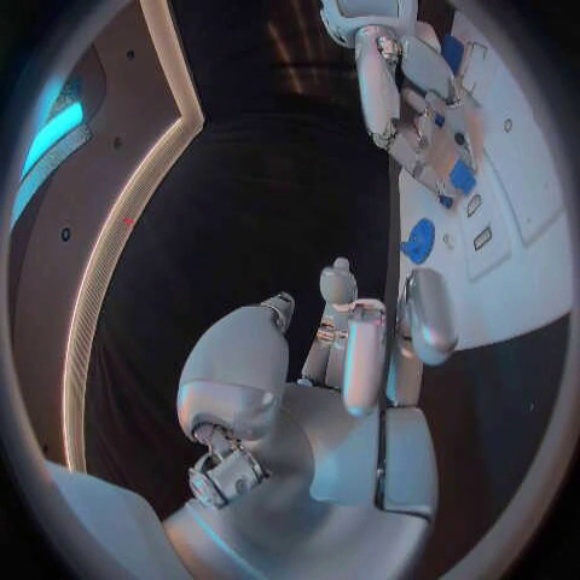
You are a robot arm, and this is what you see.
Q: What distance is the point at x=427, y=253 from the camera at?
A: 0.184 m
